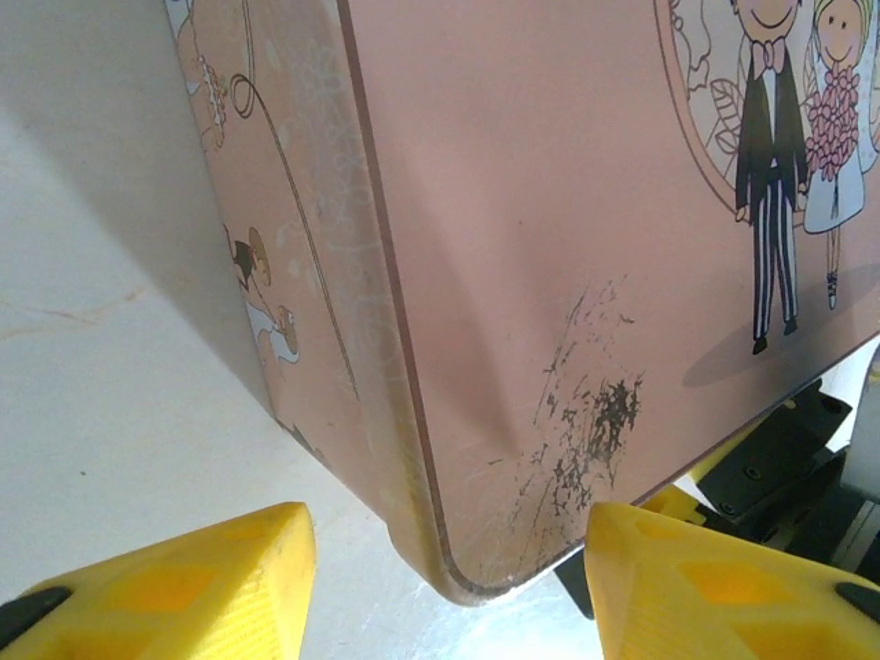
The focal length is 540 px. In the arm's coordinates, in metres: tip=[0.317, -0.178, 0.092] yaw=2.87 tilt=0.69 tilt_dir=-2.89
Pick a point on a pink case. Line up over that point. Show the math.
Pink case: at (578, 275)
Where the gripper would land: (449, 530)
Error right in the picture ≈ 0.021 m
Error up in the picture ≈ 0.044 m
Picture right, in the arm's axes = (cos(yaw), sin(yaw)) = (cos(2.87), sin(2.87)) = (-0.963, 0.268)
Picture up, in the arm's axes = (-sin(yaw), cos(yaw)) = (-0.268, -0.963)
Move = error right × picture right + error up × picture up = 0.021 × (-0.963, 0.268) + 0.044 × (-0.268, -0.963) = (-0.032, -0.037) m
Goal = tip + move = (0.317, -0.178) + (-0.032, -0.037) = (0.285, -0.215) m
Length of the move = √((-0.032)² + (-0.037)²) = 0.049 m
Lined up before the move (within 0.02 m)? 0.049 ≥ 0.02, so no
